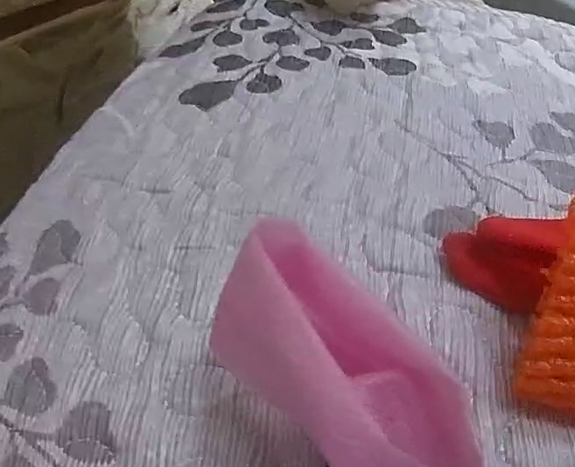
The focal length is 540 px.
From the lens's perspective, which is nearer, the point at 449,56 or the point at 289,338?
the point at 289,338

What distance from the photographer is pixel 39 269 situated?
0.612 ft

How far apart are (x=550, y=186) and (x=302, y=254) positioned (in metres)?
0.154

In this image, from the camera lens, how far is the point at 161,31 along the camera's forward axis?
58.85 inches

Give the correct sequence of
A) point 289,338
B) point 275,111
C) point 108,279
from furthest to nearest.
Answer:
point 275,111 > point 108,279 > point 289,338

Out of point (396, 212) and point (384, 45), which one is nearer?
point (396, 212)

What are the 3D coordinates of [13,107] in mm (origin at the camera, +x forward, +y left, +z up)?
(1258, 722, 354)

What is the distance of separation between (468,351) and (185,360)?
0.087 meters

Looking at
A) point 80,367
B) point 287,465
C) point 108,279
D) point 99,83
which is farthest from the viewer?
point 99,83

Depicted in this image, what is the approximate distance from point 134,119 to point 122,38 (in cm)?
138.4

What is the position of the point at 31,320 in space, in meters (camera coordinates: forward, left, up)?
(0.170, 0.090, -0.027)

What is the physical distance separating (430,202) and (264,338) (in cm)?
12.1

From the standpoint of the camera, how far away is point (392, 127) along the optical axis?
0.240 m

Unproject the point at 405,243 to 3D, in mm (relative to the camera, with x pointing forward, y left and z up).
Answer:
(189, -42, -3)

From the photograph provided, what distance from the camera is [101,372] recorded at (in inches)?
6.12

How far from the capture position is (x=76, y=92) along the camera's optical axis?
1.265m

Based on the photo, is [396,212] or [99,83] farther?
[99,83]

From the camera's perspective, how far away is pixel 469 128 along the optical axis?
0.241 meters

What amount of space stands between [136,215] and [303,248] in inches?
4.55

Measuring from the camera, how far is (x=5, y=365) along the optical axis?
15.8 cm

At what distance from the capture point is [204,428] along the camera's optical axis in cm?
14.2

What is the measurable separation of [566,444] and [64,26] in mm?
1838

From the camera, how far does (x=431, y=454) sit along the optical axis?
10.7 centimetres
